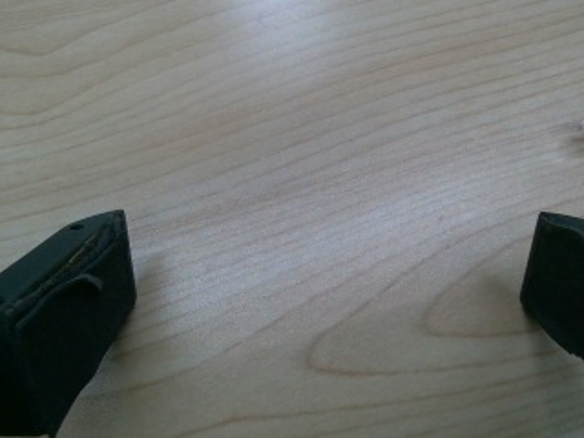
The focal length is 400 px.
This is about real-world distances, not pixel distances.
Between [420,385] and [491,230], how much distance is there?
44 mm

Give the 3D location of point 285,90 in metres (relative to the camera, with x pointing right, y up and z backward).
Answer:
(-0.002, 0.040, -0.122)

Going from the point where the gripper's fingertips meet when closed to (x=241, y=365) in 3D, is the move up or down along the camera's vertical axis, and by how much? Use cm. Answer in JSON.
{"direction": "down", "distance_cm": 3.1}

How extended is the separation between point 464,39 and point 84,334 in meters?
0.138

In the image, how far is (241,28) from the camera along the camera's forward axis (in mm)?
133

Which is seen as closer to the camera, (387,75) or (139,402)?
(139,402)

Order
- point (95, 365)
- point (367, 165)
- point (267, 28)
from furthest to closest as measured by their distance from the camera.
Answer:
point (267, 28) → point (367, 165) → point (95, 365)

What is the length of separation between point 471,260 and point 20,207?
0.391ft

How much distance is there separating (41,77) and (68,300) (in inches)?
3.81

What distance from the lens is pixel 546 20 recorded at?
13.5cm

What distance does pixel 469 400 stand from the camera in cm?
8.7

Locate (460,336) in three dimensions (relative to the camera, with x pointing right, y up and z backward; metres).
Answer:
(0.039, -0.027, -0.092)

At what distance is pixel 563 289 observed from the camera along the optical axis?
72mm

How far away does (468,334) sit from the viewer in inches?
3.64

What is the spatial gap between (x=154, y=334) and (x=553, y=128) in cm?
12.4

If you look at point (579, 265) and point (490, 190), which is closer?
point (579, 265)

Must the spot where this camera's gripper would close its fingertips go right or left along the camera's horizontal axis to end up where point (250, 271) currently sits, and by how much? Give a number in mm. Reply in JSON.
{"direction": "left", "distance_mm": 19}

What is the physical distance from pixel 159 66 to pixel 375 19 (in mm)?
74

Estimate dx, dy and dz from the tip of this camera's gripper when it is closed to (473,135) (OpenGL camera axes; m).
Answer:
(0.044, 0.026, -0.004)

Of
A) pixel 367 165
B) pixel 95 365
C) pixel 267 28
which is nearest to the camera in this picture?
pixel 95 365

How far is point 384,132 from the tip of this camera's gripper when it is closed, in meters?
0.033

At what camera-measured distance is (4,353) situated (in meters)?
0.051

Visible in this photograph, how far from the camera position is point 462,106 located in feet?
0.392

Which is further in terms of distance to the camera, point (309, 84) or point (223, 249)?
point (309, 84)

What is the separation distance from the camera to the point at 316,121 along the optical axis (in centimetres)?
11.7

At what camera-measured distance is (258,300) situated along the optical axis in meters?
0.095

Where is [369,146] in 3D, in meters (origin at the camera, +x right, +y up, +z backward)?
(0.022, 0.021, -0.113)
